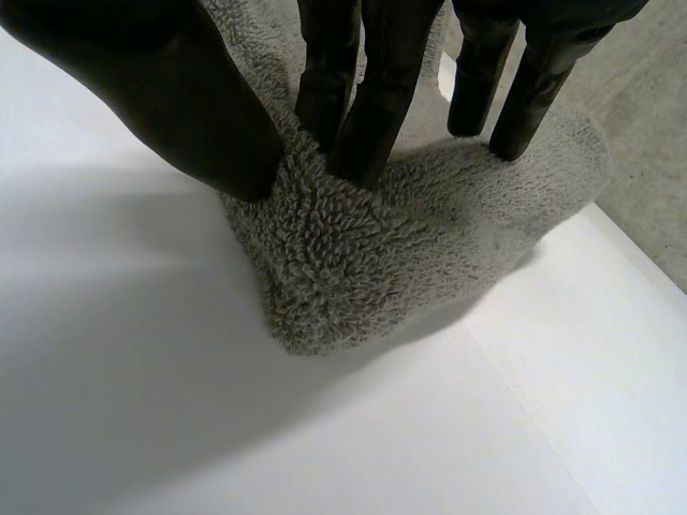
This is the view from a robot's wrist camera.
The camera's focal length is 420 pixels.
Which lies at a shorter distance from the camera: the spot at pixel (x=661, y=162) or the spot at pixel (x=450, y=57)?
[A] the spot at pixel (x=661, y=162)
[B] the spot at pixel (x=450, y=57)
[A] the spot at pixel (x=661, y=162)
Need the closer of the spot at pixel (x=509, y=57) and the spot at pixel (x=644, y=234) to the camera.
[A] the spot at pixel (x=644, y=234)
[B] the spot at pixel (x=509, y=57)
[A] the spot at pixel (x=644, y=234)
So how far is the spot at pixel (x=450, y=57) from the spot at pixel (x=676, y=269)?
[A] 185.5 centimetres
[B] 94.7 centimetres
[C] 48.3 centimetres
[C] 48.3 centimetres
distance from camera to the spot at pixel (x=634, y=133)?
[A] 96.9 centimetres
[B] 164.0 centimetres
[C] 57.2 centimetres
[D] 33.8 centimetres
[C] 57.2 centimetres
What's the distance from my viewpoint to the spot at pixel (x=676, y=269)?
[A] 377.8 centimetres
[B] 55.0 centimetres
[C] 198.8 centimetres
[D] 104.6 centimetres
[B] 55.0 centimetres
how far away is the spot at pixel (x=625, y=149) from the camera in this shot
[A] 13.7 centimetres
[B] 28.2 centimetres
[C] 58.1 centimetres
[C] 58.1 centimetres
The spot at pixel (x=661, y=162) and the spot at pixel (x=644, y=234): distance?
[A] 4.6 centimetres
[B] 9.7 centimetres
[B] 9.7 centimetres
